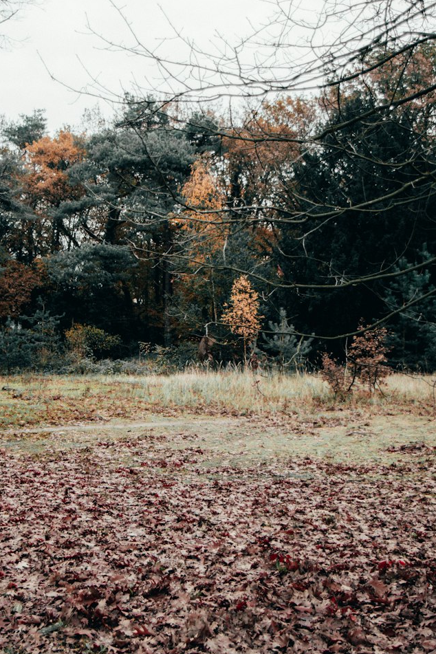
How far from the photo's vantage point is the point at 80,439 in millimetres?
9353

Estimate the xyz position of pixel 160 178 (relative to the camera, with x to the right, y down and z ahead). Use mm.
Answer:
(-266, -688, 2653)

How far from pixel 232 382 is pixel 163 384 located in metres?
2.27

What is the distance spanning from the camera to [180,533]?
4.92 meters

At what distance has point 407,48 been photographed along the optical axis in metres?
2.42

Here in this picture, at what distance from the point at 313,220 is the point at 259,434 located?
7.05 m

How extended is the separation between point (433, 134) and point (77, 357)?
18552mm

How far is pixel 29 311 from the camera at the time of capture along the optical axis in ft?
87.6

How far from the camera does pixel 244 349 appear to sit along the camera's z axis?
1740 centimetres

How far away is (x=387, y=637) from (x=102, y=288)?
24.7 m

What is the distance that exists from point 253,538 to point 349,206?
304 cm

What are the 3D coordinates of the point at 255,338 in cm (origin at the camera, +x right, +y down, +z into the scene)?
(104, 28, 1654)

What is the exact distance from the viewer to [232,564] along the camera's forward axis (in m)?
4.26

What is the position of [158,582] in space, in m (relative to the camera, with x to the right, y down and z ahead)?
(-0.40, 1.69, 3.97)

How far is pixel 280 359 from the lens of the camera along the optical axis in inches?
648

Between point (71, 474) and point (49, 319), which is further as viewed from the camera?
point (49, 319)

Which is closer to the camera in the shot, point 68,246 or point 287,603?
point 287,603

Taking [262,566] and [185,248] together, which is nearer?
[185,248]

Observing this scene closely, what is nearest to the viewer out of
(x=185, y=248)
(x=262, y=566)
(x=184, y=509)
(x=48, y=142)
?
(x=185, y=248)

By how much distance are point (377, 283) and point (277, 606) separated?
15585 millimetres

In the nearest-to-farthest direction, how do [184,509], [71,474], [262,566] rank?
1. [262,566]
2. [184,509]
3. [71,474]

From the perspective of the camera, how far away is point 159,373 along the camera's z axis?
63.9ft

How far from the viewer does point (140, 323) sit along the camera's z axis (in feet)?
92.1
